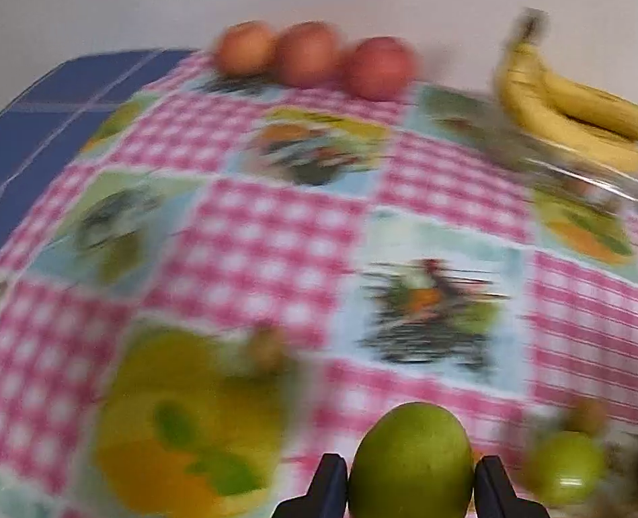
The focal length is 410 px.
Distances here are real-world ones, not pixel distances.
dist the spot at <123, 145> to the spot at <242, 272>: 201 mm
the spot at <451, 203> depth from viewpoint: 297 mm
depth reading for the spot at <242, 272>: 256 mm
